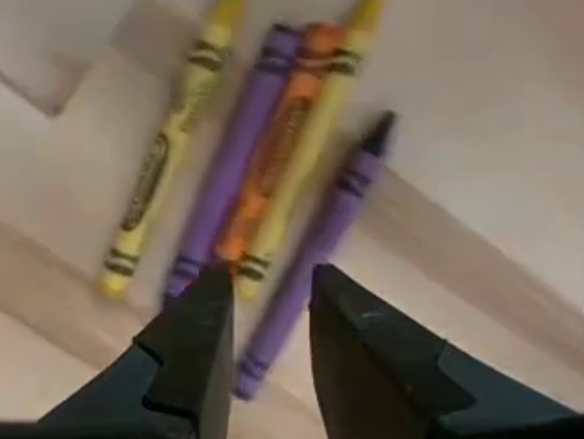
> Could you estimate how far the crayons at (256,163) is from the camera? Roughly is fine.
6 in
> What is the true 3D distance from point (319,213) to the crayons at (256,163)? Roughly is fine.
1 in
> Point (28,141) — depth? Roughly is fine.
6 in
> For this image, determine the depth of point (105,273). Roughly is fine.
6 in
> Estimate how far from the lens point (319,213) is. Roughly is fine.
7 in
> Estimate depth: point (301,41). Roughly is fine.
6 in
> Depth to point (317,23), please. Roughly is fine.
6 in
